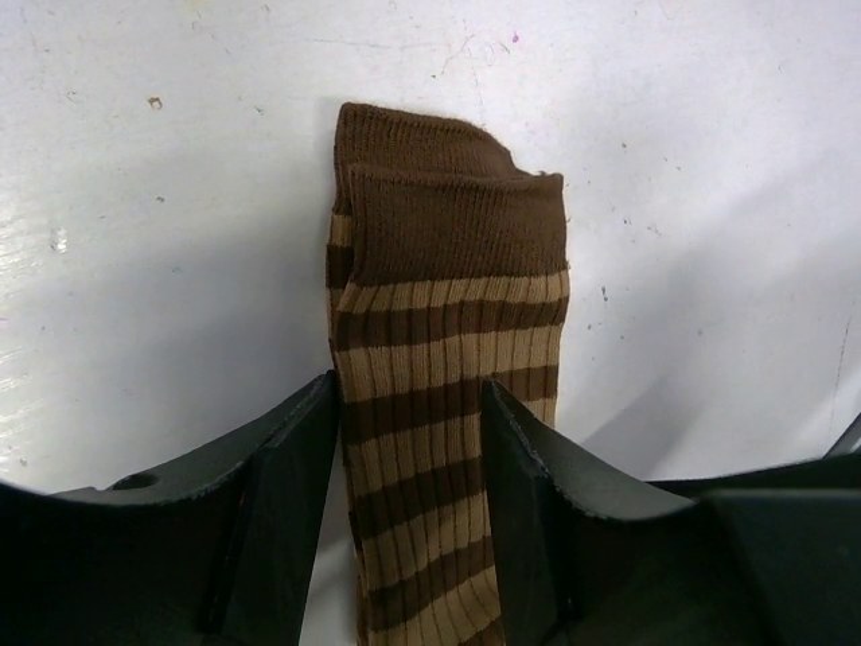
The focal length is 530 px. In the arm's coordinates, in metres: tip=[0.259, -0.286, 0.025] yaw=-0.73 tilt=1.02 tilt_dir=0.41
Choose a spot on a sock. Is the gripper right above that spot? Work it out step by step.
Sock: at (452, 302)
Where the gripper would land: (405, 388)
Error right in the picture ≈ 0.013 m
Error up in the picture ≈ 0.025 m
Picture right, in the arm's axes = (cos(yaw), sin(yaw)) = (cos(-0.73), sin(-0.73)) = (0.745, -0.667)
Picture up, in the arm's axes = (-sin(yaw), cos(yaw)) = (0.667, 0.745)
Move = error right × picture right + error up × picture up = 0.013 × (0.745, -0.667) + 0.025 × (0.667, 0.745) = (0.026, 0.010) m
Goal = tip + move = (0.259, -0.286) + (0.026, 0.010) = (0.285, -0.276) m
Distance to move = √(0.026² + 0.010²) = 0.028 m
Lined up (within 0.02 m)? 0.028 ≥ 0.02, so no
